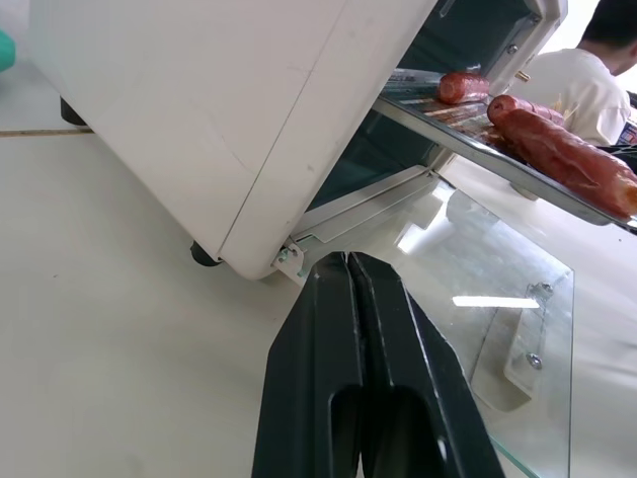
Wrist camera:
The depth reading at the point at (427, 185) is 380 millimeters.
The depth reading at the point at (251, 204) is 155 millimeters.
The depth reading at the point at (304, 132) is 134 millimeters.
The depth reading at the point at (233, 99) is 144 millimeters.
